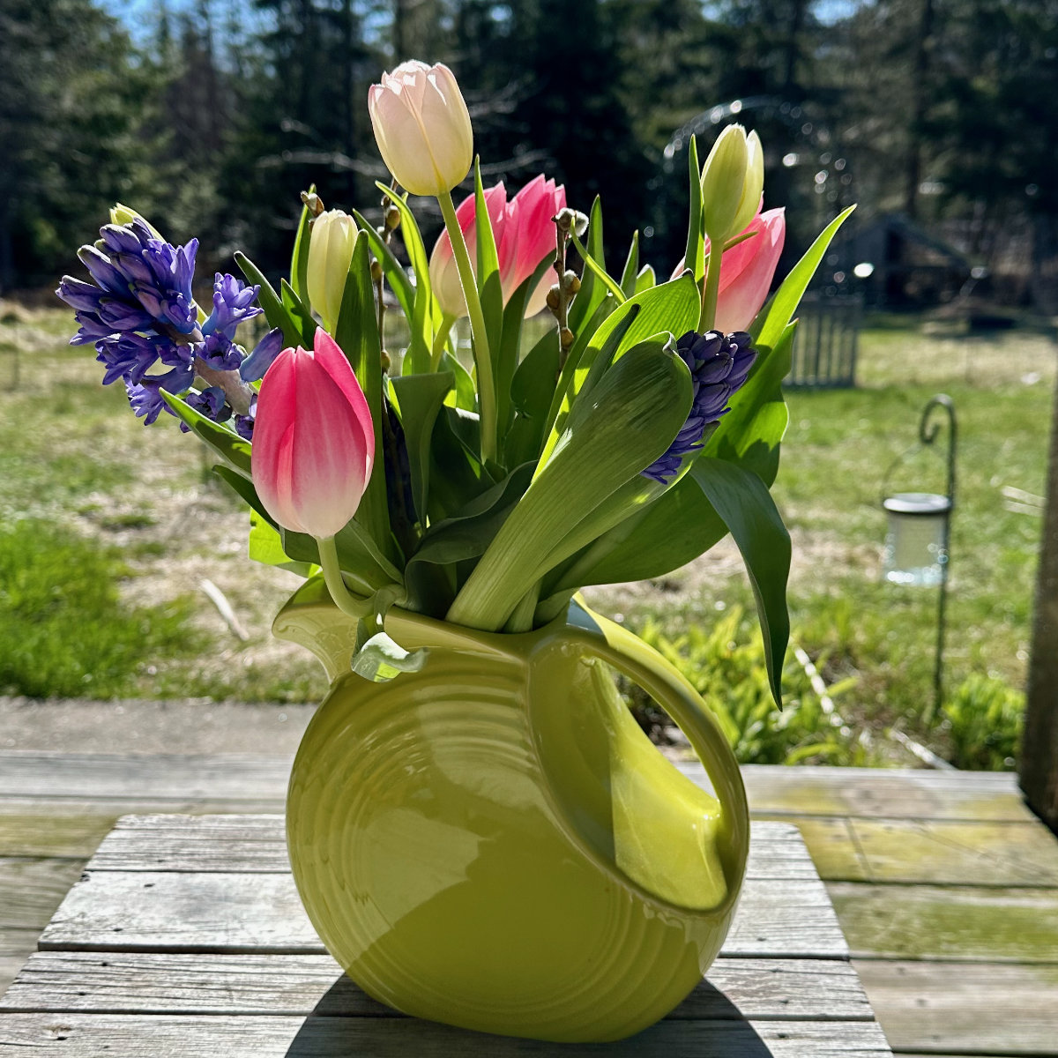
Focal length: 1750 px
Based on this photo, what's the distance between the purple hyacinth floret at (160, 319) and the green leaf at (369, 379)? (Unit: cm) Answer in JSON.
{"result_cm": 9.9}
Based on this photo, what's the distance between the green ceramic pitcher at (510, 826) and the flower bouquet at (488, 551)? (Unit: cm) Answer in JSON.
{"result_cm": 12.8}
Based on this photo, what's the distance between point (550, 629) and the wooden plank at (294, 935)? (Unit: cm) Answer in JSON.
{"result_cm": 25.5}
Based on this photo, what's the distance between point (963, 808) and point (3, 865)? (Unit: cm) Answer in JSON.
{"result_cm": 71.5}
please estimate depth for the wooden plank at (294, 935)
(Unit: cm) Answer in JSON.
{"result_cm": 94.3}
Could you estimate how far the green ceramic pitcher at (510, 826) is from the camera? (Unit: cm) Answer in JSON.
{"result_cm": 78.8}
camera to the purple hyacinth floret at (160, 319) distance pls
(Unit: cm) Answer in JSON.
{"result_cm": 72.2}
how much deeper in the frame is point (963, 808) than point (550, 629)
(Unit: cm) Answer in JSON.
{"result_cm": 54.2}
